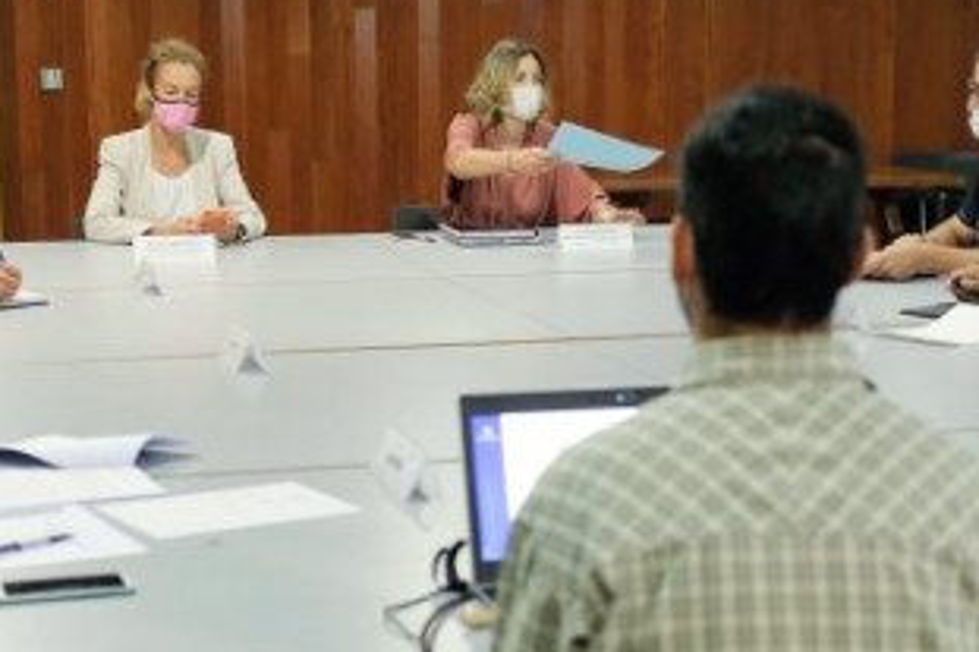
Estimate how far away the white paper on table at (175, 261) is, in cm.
550.4
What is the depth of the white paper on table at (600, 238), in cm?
596.5
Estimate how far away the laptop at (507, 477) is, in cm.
246.5
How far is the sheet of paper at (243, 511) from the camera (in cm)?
279.9
